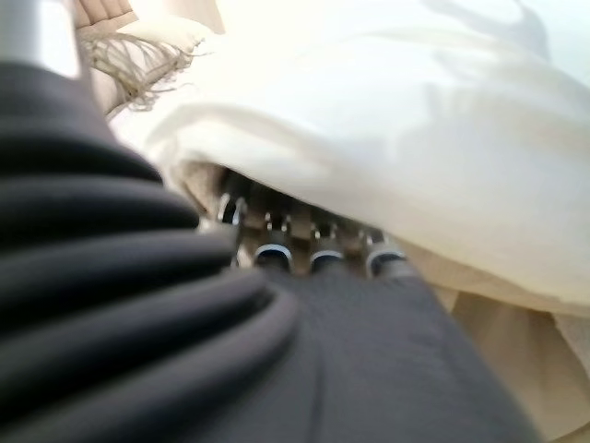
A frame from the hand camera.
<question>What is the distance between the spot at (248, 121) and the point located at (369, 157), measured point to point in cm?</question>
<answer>approx 5.1 centimetres</answer>
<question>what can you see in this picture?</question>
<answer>a dark robot hand or gripper with a ribbed sleeve, a big white cloth, and a fringed edge on some fabric in the background.</answer>
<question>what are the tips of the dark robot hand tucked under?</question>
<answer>a white cloth</answer>
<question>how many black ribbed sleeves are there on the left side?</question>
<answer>there's one black ribbed sleeve.</answer>
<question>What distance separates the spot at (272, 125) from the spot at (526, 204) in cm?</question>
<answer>The distance is about 10.5 centimetres.</answer>
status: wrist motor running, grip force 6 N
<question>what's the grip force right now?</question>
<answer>the grip force is 6 N.</answer>
